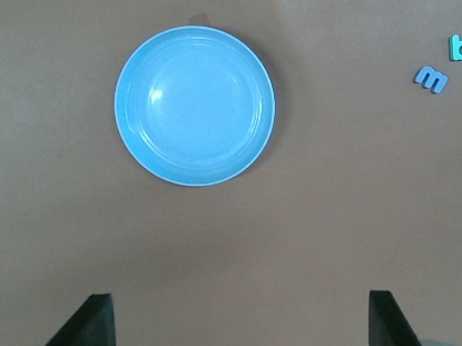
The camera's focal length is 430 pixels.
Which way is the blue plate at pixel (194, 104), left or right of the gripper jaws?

left

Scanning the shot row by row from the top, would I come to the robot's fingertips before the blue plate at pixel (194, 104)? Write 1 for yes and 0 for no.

0

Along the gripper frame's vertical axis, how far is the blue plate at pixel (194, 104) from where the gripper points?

up by 7.0 cm

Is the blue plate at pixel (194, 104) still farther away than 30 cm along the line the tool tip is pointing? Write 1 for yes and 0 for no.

1

